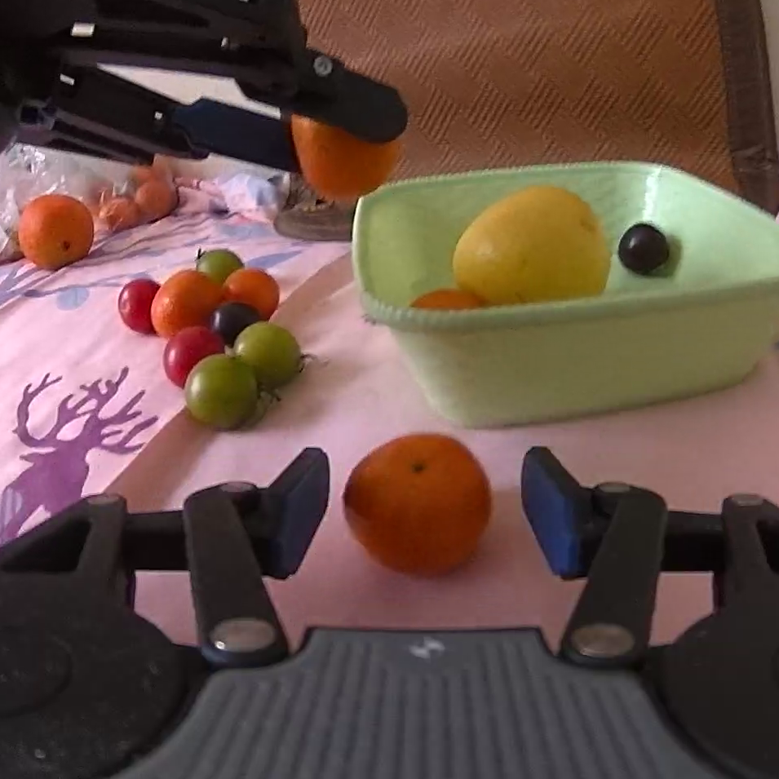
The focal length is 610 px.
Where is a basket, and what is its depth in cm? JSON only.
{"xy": [688, 333], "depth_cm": 18.3}
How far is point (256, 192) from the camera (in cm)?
50.2
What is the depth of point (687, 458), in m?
0.181
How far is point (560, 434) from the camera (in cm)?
20.1
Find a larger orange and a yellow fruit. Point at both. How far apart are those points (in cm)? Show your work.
Larger orange: at (416, 498), depth ≈ 12.8 cm
Yellow fruit: at (538, 244), depth ≈ 22.1 cm
Difference across the image ≈ 8.0 cm
Depth difference = 22.1 − 12.8 = 9.3 cm
Straight-line distance = √(difference across the image² + depth difference²) = √(8.0² + 9.3²) = 12.3 cm
